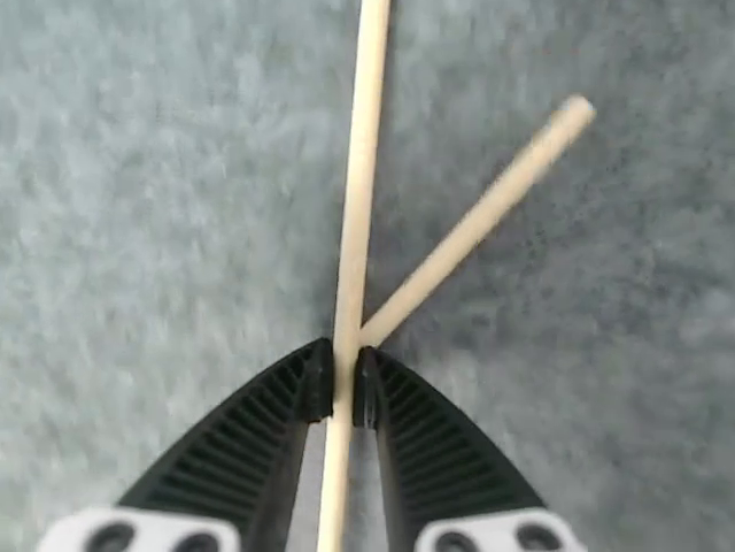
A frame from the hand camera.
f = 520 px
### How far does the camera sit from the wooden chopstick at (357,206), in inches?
around 5.1 inches

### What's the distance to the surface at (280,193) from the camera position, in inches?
around 5.2 inches

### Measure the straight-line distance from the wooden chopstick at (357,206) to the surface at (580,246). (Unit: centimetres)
around 5.5 centimetres

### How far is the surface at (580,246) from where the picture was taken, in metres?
around 0.127 metres

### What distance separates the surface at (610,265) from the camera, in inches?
around 5.0 inches

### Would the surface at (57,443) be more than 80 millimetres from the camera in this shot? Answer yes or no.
yes

